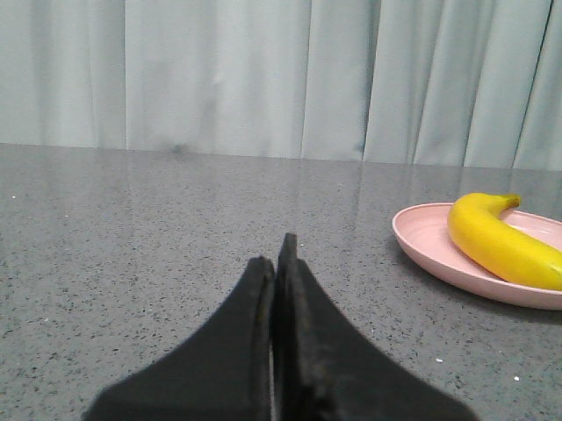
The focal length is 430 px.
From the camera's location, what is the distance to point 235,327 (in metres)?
0.082

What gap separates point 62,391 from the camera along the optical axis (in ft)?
0.752

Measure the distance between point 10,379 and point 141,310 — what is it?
0.088m

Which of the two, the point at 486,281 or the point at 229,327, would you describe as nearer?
the point at 229,327

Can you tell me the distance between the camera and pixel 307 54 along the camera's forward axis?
2.462 feet

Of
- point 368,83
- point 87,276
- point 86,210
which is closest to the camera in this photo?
point 87,276

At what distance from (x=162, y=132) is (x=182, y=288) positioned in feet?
1.668

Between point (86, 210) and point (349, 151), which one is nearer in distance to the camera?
point (86, 210)

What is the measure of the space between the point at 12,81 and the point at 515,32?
870 millimetres

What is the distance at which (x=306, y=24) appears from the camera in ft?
2.402

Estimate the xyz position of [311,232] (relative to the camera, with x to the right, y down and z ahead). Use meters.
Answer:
(0.031, 0.045, 0.458)

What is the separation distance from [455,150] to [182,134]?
51.3cm

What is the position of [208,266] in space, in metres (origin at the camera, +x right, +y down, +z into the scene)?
(-0.063, 0.065, 0.373)

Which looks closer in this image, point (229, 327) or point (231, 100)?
point (229, 327)

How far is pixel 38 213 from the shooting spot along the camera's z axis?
18.70 inches

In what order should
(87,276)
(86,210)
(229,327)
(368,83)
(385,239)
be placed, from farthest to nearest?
(368,83) → (86,210) → (385,239) → (87,276) → (229,327)

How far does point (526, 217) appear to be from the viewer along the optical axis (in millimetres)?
469

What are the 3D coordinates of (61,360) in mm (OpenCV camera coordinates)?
(-127, 98, 251)

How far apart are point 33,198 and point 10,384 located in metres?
0.342

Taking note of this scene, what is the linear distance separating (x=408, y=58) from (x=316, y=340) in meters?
0.757

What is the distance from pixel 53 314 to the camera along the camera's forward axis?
296 millimetres

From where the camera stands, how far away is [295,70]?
2.482ft

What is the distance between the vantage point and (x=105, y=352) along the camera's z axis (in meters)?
0.261
